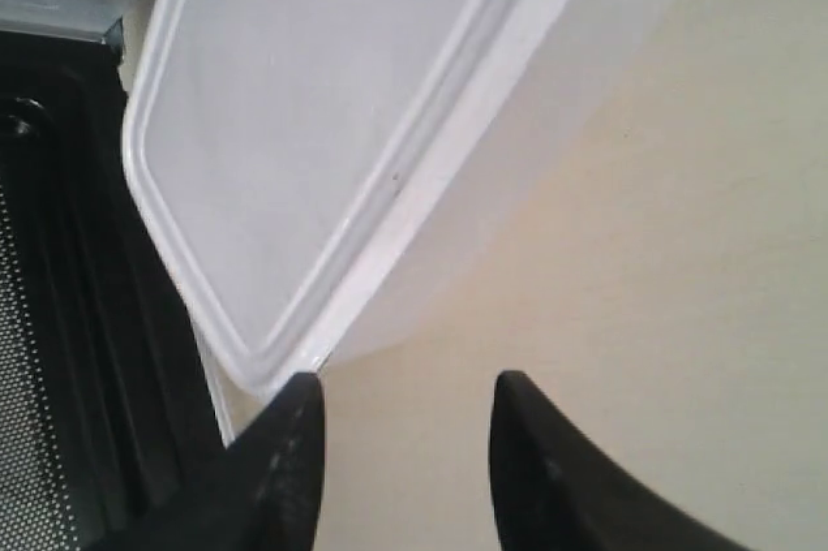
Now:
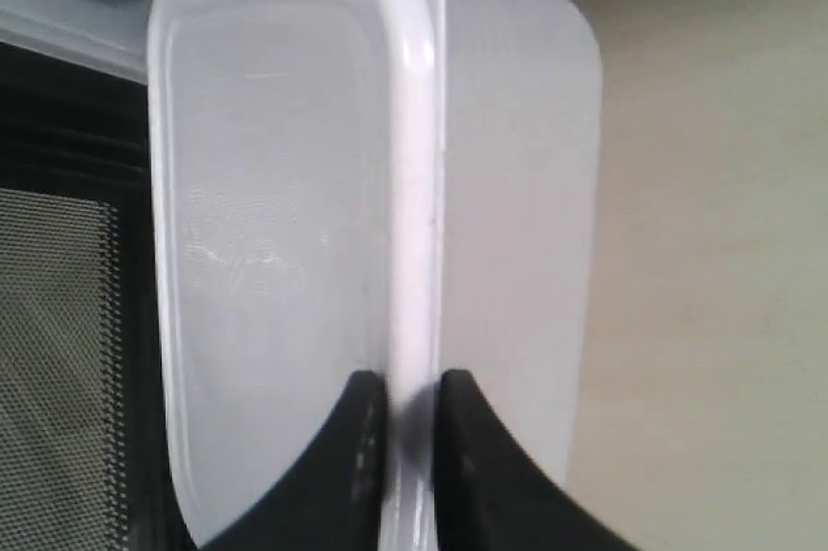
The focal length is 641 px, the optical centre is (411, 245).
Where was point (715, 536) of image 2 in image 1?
[577, 350]
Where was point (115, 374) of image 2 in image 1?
[20, 319]
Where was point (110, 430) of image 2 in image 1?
[24, 373]
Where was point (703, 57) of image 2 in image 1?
out of view
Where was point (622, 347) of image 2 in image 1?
[473, 183]
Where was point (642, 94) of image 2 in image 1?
out of view
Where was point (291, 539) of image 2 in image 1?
on the gripper
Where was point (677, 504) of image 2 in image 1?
[541, 327]
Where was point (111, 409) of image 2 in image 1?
[22, 353]
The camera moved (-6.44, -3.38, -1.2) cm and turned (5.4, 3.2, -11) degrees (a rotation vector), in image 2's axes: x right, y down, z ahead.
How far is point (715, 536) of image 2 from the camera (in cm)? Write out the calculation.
Match in image 1: (577, 350)
Lens distortion: small
With the camera's turn undone = (577, 350) rotated by (-5.4, -3.2, 11) degrees = (514, 438)
Shift in x = 514 − 715 = -201 px
Pixels from centre = 514 − 411 = 103 px
Depth = (focal length × move right − pixels from centre × move ahead) ÷ shift = (641 × (-6.44) − 103 × (-1.2)) ÷ (-201) = (-4128.04 − (-123.6)) ÷ (-201) = -4004.44 ÷ (-201) = 19.9 cm
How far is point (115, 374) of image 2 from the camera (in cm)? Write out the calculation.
Match in image 1: (20, 319)
Lens distortion: small
With the camera's turn undone = (20, 319) rotated by (-5.4, -3.2, 11) degrees = (-48, 301)
Shift in x = -48 − 115 = -163 px
Pixels from centre = -48 − 411 = -459 px
Depth = (focal length × move right − pixels from centre × move ahead) ÷ shift = (641 × (-6.44) − (-459) × (-1.2)) ÷ (-163) = (-4128.04 − 550.8) ÷ (-163) = -4678.84 ÷ (-163) = 28.7 cm
